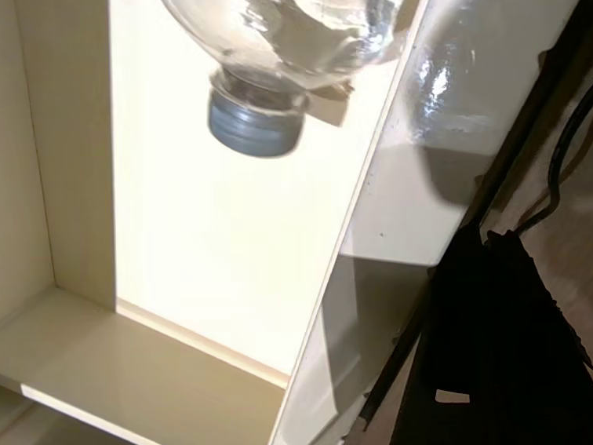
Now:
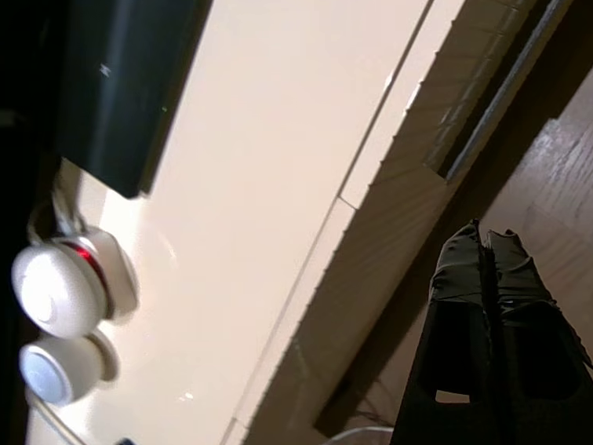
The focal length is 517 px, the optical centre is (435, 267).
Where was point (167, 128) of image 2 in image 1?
out of view
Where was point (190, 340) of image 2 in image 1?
out of view
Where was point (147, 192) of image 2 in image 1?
out of view
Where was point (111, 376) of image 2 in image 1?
out of view
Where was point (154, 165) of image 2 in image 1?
out of view
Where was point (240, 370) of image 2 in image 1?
out of view
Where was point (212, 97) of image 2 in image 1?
out of view
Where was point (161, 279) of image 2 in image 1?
out of view
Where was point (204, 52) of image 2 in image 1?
out of view
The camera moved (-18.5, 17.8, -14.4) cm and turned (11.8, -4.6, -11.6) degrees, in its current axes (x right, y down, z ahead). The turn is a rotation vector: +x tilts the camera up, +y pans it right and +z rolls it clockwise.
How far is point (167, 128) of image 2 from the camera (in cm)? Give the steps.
Same point in image 1: out of view, so can't triangulate
Depth: about 46.3 cm
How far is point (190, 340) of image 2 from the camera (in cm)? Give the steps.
Same point in image 1: out of view, so can't triangulate
Depth: about 54.0 cm
